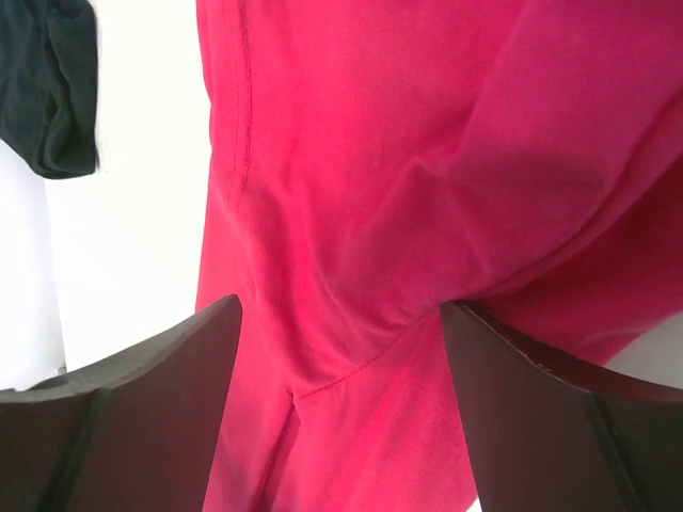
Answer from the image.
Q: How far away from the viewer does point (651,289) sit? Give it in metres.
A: It's 0.109 metres away.
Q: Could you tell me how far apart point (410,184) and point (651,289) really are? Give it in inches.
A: Looks like 2.9 inches.
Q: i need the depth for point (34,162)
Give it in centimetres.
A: 39.6 centimetres or so.
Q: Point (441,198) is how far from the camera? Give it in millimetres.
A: 133 millimetres.
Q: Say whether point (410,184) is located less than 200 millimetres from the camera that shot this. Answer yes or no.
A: Yes.
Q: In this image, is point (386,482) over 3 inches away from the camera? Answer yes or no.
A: Yes.
